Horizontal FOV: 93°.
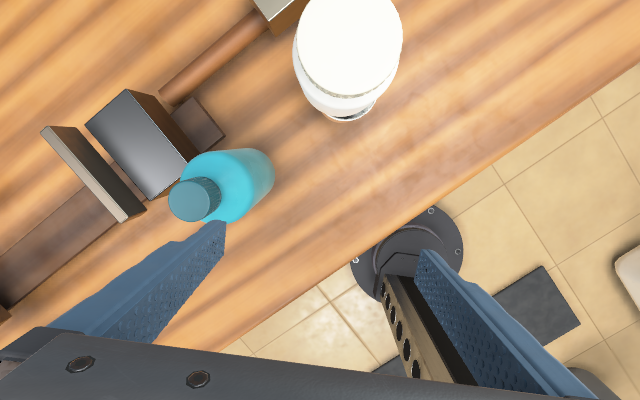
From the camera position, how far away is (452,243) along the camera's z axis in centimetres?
128.6

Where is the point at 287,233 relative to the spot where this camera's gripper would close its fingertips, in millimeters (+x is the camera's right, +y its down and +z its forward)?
(-47, 12, 224)

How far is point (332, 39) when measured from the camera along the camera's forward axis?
19.6cm

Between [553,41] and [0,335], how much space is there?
0.87 meters

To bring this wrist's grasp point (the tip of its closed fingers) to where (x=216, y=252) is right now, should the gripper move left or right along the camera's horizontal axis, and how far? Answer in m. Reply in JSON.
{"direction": "left", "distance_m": 0.064}

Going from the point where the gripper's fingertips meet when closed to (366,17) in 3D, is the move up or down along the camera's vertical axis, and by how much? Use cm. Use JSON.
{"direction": "up", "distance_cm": 14.9}

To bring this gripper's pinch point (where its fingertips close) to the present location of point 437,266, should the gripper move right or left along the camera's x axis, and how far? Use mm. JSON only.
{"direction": "right", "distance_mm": 66}

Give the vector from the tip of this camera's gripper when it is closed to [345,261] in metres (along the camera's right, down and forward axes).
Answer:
(0.035, 0.053, 0.231)

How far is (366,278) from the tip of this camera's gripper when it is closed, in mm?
1173

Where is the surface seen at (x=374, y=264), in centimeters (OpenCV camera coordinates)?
(22.2, 26.3, 125.1)

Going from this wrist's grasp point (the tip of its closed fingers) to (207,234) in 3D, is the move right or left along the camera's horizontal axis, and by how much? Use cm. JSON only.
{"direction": "left", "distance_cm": 6.5}

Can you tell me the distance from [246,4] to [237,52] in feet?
0.20

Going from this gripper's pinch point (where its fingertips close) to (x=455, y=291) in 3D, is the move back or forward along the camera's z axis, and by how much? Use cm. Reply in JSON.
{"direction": "back", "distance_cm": 5.4}

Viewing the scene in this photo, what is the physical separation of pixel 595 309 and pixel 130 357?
6.210 feet

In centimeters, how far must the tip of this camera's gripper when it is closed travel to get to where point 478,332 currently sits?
10.3

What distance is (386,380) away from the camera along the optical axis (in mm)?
71

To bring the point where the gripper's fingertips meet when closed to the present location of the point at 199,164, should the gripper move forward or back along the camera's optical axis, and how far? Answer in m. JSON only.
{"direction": "forward", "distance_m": 0.065}

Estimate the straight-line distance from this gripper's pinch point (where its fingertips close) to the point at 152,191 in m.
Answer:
0.22

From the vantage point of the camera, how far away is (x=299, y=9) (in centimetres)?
34.2

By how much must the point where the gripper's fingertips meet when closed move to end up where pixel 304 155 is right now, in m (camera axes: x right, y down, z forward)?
(-0.022, -0.094, 0.203)
